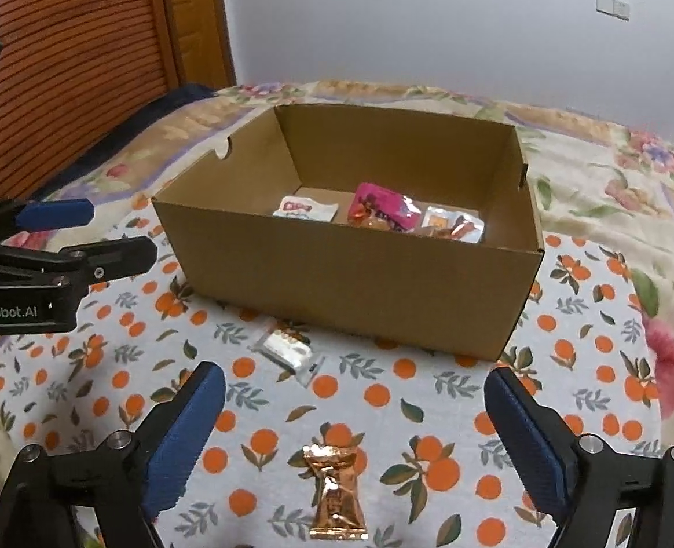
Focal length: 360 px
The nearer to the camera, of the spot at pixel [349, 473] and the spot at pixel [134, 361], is the spot at pixel [349, 473].
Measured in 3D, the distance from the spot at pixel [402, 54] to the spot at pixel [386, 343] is 164.4 centimetres.
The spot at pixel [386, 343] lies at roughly 30.5 centimetres from the camera.
